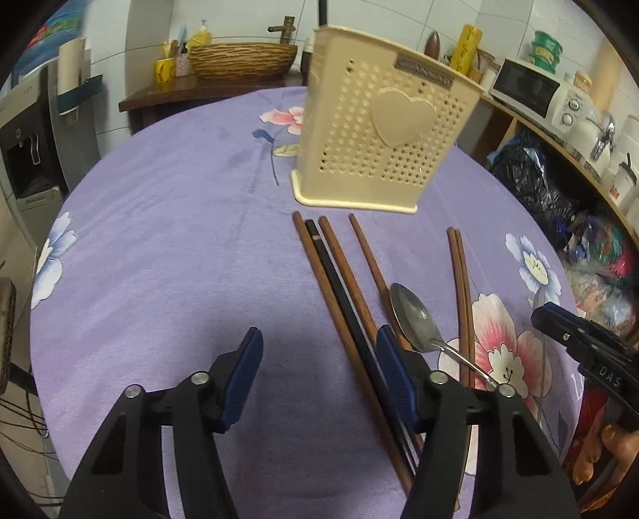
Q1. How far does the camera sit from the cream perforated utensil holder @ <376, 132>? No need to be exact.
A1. From the viewpoint of this photo, the cream perforated utensil holder @ <376, 132> is 17 centimetres away.

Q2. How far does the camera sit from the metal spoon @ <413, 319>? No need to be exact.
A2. From the viewpoint of this photo, the metal spoon @ <413, 319> is 15 centimetres away.

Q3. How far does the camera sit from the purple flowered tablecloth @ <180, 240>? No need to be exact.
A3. From the viewpoint of this photo, the purple flowered tablecloth @ <180, 240> is 16 centimetres away.

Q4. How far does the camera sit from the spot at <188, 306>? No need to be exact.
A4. From the viewpoint of this photo, the spot at <188, 306> is 13 centimetres away.

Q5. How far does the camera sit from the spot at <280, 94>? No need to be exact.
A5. From the viewpoint of this photo, the spot at <280, 94> is 41 centimetres away.

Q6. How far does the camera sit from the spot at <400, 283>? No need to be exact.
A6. From the viewpoint of this photo, the spot at <400, 283> is 18 centimetres away.

